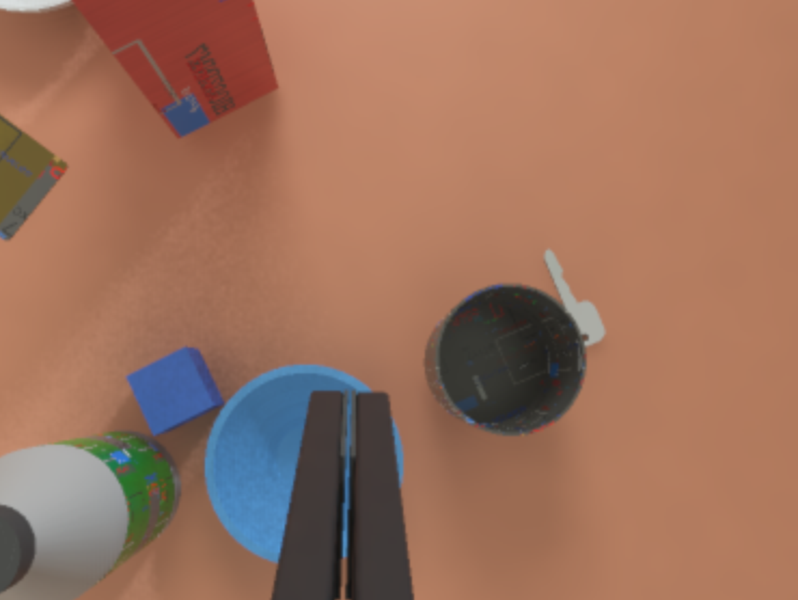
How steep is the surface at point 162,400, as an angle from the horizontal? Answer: Around 0 deg.
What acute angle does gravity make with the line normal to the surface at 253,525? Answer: Around 56 deg.
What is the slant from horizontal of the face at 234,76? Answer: Around 90 deg.
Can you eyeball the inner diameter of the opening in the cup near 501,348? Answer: Around 7 cm.
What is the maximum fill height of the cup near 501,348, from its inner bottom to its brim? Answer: Around 7 cm.
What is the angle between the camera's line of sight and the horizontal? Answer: Around 84 deg.
